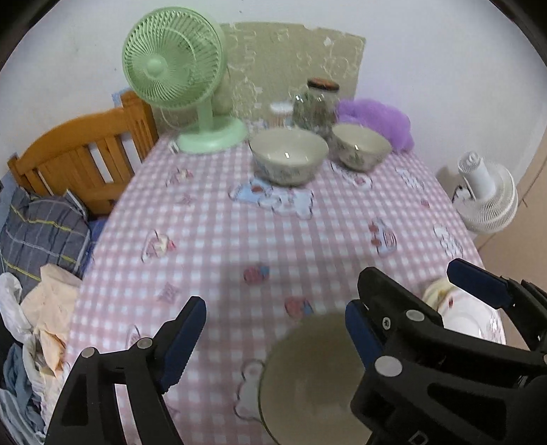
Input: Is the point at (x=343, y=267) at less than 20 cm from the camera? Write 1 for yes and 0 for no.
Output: 0
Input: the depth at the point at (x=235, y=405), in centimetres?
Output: 15.6 cm
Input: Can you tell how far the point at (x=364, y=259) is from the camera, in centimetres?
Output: 27.6 cm
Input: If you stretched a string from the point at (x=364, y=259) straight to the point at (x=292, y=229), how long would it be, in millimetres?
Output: 110 mm
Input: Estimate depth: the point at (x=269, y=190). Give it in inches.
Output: 14.1 in
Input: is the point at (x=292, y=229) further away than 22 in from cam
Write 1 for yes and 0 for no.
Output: 0
